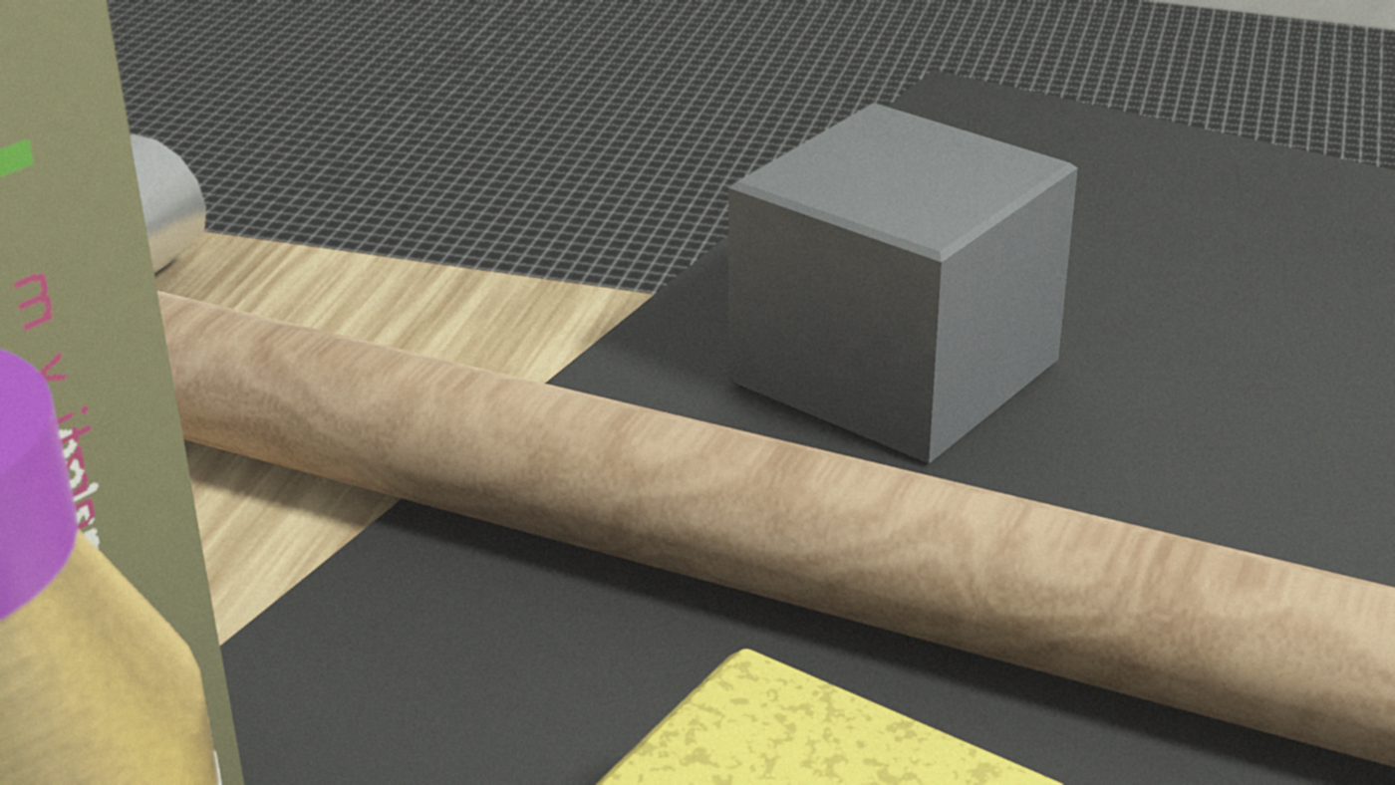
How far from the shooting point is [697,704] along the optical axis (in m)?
0.262

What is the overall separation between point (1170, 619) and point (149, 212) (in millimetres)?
223

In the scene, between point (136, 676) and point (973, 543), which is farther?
point (973, 543)

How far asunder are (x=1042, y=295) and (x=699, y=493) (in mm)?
91

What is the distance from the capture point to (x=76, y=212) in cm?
23.4

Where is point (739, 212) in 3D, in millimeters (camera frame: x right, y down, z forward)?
(8, -32, 362)

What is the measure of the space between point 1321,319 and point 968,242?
100 mm

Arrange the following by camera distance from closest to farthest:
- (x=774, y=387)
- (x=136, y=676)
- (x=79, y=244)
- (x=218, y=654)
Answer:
(x=136, y=676) < (x=79, y=244) < (x=218, y=654) < (x=774, y=387)

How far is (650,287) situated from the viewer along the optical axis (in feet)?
7.254

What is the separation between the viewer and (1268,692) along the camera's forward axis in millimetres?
286

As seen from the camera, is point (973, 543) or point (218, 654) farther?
point (973, 543)

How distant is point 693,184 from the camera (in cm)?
242.2

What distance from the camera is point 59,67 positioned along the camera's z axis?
225 mm

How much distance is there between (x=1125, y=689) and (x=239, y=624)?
0.141 m

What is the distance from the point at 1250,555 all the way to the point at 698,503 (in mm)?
84

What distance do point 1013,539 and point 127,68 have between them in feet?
8.571

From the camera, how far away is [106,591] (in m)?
0.183

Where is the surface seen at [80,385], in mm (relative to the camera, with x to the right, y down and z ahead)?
(-74, -1, 243)

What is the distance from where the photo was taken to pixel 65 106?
22.8 cm

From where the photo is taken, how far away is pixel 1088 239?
0.432m

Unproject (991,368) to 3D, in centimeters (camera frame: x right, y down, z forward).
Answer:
(5.4, -0.4, 36.6)

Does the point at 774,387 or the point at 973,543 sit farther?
the point at 774,387

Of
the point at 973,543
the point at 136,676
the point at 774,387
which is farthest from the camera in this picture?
the point at 774,387
